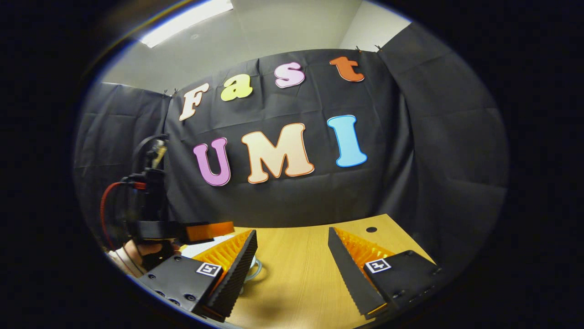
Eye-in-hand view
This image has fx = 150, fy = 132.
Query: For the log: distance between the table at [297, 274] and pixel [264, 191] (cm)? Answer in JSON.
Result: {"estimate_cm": 51.7}
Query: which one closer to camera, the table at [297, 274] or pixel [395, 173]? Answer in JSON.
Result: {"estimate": "table at [297, 274]"}
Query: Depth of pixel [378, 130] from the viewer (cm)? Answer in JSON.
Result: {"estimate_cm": 69.0}
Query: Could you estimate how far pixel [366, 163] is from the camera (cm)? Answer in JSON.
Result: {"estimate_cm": 70.1}
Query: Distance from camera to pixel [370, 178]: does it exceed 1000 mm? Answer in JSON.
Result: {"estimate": false}
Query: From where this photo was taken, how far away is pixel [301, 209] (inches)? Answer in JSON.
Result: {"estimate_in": 30.2}
